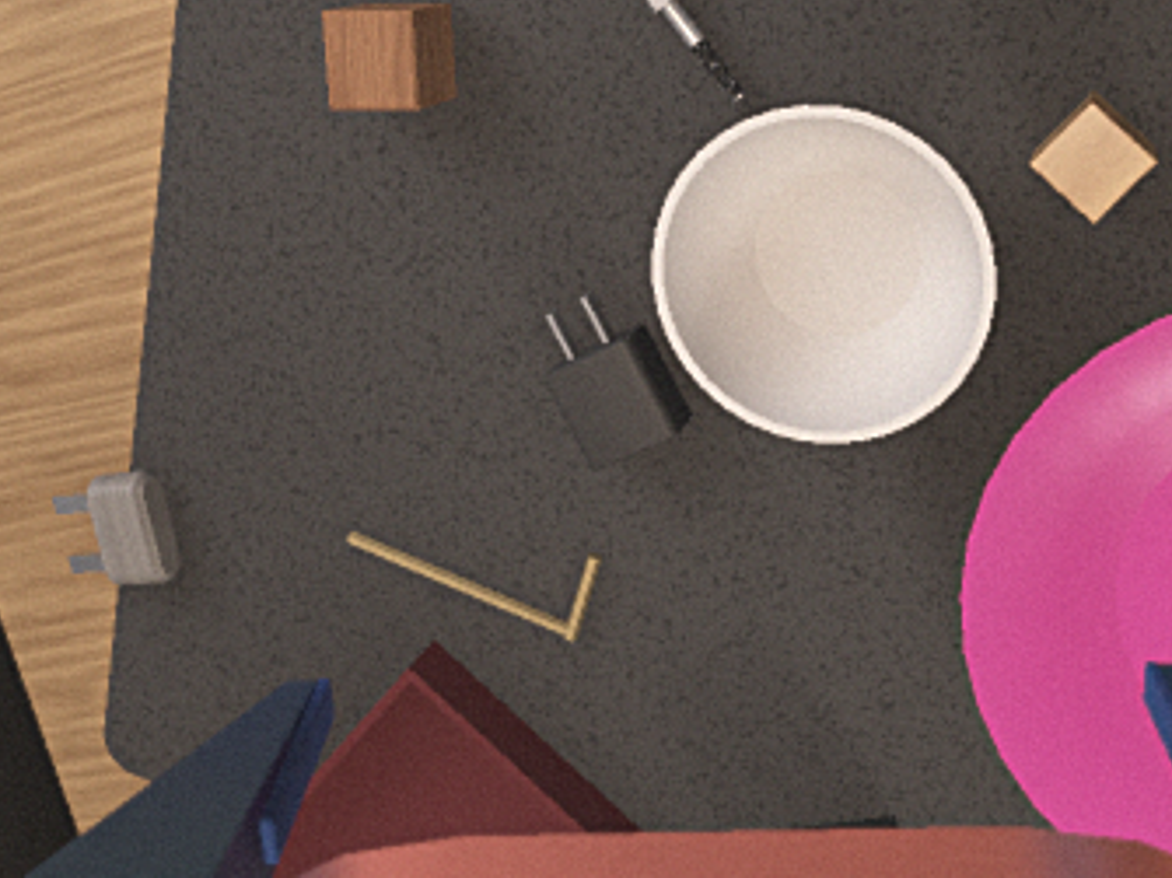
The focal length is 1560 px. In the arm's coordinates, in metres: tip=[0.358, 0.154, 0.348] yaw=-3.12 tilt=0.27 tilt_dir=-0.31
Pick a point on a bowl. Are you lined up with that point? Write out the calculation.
Bowl: pixel (823, 274)
Where the gripper would land: (966, 212)
Gap right in the image ≈ -0.044 m
Gap up in the image ≈ -0.025 m
Image right, in the arm's axes = (cos(yaw), sin(yaw)) = (cos(-3.12), sin(-3.12)) = (-1.000, -0.022)
Image up, in the arm's axes = (-sin(yaw), cos(yaw)) = (0.022, -1.000)
Move = gap right × image right + gap up × image up = -0.044 × (-1.000, -0.022) + (-0.025) × (0.022, -1.000) = (0.043, 0.026) m
Target = tip + move = (0.358, 0.154) + (0.043, 0.026) = (0.401, 0.180) m
Length of the move = √(0.043² + 0.026²) = 0.050 m
Lined up (within 0.02 m)? 0.050 ≥ 0.02, so no
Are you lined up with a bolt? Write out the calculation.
Bolt: pixel (694, 36)
Where the gripper would land: (966, 212)
Gap right in the image ≈ -0.079 m
Gap up in the image ≈ 0.045 m
Image right, in the arm's axes = (cos(yaw), sin(yaw)) = (cos(-3.12), sin(-3.12)) = (-1.000, -0.022)
Image up, in the arm's axes = (-sin(yaw), cos(yaw)) = (0.022, -1.000)
Move = gap right × image right + gap up × image up = -0.079 × (-1.000, -0.022) + 0.045 × (0.022, -1.000) = (0.080, -0.043) m
Target = tip + move = (0.358, 0.154) + (0.080, -0.043) = (0.438, 0.111) m
Length of the move = √(0.080² + (-0.043)²) = 0.091 m
Lined up (within 0.02 m)? 0.091 ≥ 0.02, so no
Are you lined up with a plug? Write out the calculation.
Plug: pixel (613, 390)
Where the gripper would land: (966, 212)
Gap right in the image ≈ -0.104 m
Gap up in the image ≈ -0.058 m
Image right, in the arm's axes = (cos(yaw), sin(yaw)) = (cos(-3.12), sin(-3.12)) = (-1.000, -0.022)
Image up, in the arm's axes = (-sin(yaw), cos(yaw)) = (0.022, -1.000)
Move = gap right × image right + gap up × image up = -0.104 × (-1.000, -0.022) + (-0.058) × (0.022, -1.000) = (0.103, 0.060) m
Target = tip + move = (0.358, 0.154) + (0.103, 0.060) = (0.461, 0.214) m
Length of the move = √(0.103² + 0.060²) = 0.119 m
Lined up (within 0.02 m)? 0.119 ≥ 0.02, so no
